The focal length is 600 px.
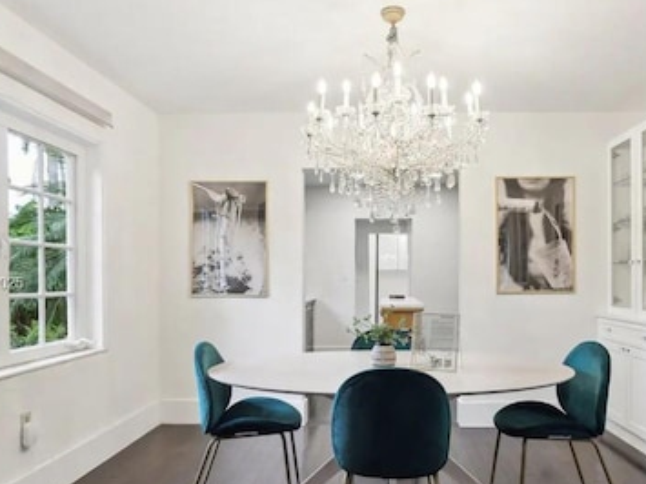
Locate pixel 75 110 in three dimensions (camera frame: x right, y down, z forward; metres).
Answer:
(-1.43, -0.76, 3.72)

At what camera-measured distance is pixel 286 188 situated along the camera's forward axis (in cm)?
500

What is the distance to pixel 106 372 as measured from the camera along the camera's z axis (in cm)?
405

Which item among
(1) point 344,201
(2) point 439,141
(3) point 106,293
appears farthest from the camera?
(1) point 344,201

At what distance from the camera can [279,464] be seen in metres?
3.76

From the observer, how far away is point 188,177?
16.6ft

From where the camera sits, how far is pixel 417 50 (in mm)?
3349

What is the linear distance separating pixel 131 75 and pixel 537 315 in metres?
3.48

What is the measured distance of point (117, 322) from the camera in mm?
4278

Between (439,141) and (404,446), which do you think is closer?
(404,446)

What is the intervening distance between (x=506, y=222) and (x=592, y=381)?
7.24ft

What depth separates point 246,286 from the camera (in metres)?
4.98

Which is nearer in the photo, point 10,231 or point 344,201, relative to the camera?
point 10,231

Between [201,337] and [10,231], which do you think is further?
[201,337]

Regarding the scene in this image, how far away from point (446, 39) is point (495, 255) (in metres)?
2.05

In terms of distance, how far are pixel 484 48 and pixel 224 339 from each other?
9.88 feet

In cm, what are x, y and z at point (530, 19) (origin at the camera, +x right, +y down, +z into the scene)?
(106, -113, 303)

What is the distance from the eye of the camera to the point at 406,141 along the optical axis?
2.96 meters

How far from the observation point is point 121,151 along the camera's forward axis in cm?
444

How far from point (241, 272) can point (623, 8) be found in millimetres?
3319

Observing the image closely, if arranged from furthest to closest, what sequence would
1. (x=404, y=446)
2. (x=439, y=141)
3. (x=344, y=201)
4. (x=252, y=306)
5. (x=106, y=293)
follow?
(x=344, y=201), (x=252, y=306), (x=106, y=293), (x=439, y=141), (x=404, y=446)

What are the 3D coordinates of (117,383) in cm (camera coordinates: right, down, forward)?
(-140, 98, 420)

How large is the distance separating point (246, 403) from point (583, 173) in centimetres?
329
